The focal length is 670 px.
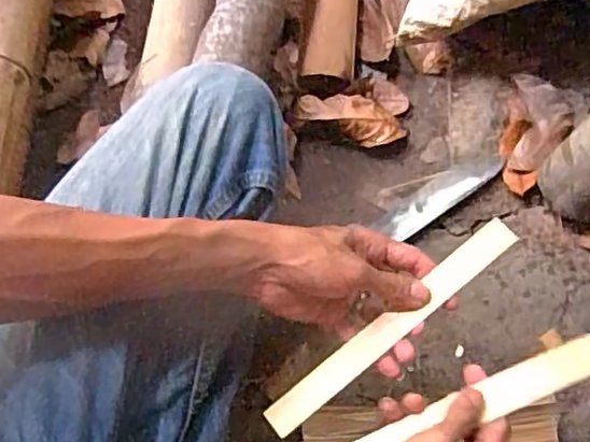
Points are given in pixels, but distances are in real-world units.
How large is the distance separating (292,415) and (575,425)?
31.5 centimetres

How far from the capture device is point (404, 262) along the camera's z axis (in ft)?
1.670

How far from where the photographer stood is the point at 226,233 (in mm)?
448

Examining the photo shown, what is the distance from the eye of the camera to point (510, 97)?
726 millimetres

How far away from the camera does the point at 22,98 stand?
64.2cm

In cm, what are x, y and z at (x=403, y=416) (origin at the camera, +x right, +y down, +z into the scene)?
(7.8, 14.1, 48.4)

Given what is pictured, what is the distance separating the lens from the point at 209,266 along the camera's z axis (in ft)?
1.469

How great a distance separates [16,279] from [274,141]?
0.210 m

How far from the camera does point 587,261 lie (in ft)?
2.226

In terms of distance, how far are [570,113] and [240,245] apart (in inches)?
17.53

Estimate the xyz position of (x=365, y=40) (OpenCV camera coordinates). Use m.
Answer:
(0.079, -0.203, 0.752)

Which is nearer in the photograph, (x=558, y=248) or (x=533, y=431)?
(x=533, y=431)

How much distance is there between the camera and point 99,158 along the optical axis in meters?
0.481

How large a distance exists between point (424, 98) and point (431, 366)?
0.962ft

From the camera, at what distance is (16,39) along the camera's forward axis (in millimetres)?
638

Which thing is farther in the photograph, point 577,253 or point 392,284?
point 577,253

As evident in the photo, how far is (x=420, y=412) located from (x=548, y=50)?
18.05 inches

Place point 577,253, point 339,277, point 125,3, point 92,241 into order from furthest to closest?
point 125,3
point 577,253
point 339,277
point 92,241

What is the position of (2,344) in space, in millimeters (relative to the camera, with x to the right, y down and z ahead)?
(-193, 82, 445)

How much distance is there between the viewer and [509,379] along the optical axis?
0.480 m

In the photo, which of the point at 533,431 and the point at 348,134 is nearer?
the point at 533,431

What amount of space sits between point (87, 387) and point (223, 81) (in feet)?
0.763

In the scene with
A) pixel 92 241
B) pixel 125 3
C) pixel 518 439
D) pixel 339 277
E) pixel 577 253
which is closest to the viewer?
pixel 92 241
